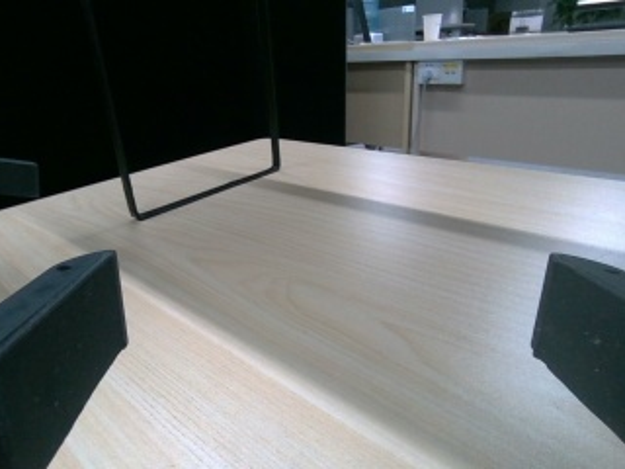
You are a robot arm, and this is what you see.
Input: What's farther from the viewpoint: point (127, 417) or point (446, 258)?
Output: point (446, 258)
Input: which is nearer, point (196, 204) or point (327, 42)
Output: point (196, 204)
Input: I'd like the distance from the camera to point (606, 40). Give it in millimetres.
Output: 1252 mm
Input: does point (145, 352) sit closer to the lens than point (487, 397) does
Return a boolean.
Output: false
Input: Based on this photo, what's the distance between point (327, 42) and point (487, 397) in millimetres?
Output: 1307 mm
